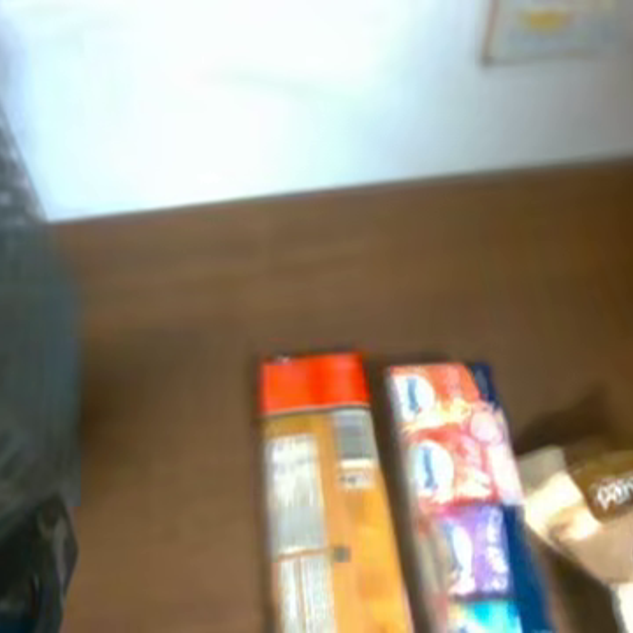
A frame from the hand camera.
Operator: For the orange packet seen at (x=319, y=493) to end up at the multicolour pack seen at (x=451, y=475), does it shift right or left?
[A] left
[B] right
Robot: [B]
Operator: Is 29 cm of forward travel enough to carry the fingertips beyond the point where they line up with the multicolour pack seen at (x=451, y=475)?
[A] No
[B] Yes
Robot: [B]
Operator: With a forward move of 10 cm, do the fingertips end up short of where they'd be level with the orange packet seen at (x=319, y=493)?
[A] No
[B] Yes
Robot: [B]
